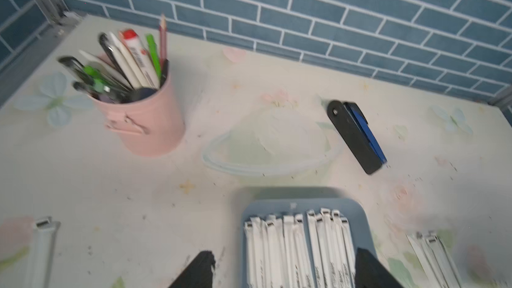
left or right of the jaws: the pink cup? left
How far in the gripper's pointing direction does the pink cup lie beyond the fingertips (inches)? 7.4 inches
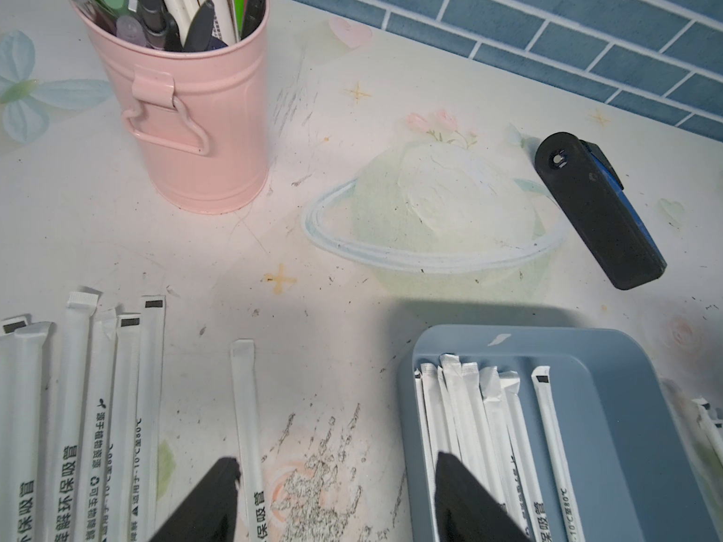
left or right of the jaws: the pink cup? left
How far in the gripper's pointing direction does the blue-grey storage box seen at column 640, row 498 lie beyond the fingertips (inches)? 2.8 inches
